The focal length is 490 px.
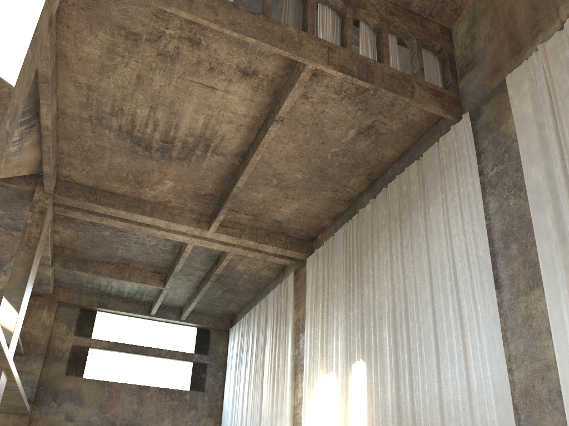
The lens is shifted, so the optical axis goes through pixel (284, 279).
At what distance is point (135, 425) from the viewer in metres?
21.3

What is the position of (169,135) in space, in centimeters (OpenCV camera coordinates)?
(-285, -356, 1208)

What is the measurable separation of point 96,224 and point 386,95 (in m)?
10.5

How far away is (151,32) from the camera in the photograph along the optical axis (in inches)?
370

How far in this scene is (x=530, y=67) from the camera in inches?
341

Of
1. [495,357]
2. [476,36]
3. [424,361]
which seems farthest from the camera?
[476,36]

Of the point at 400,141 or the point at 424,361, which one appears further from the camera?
the point at 400,141

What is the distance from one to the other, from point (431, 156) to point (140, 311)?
16153mm

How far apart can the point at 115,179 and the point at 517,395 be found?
11.5 meters

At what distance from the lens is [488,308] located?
844 cm

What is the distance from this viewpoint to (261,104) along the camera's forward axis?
36.1 feet

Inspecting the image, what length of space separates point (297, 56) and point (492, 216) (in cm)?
467

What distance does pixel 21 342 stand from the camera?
2040cm

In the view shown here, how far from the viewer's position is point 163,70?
10.2 m

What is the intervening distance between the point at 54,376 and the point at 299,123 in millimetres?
15749

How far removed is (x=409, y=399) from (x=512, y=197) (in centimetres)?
435

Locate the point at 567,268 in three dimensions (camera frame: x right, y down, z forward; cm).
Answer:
(414, -15, 715)

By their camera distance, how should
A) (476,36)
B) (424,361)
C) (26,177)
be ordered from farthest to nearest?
(26,177), (476,36), (424,361)

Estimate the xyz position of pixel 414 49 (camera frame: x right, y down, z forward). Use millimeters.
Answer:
(2869, -5069, 10751)

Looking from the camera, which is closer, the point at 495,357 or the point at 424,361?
the point at 495,357

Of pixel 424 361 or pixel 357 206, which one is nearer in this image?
pixel 424 361

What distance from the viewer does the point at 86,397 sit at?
2092cm

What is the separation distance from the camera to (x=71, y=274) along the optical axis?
66.6ft
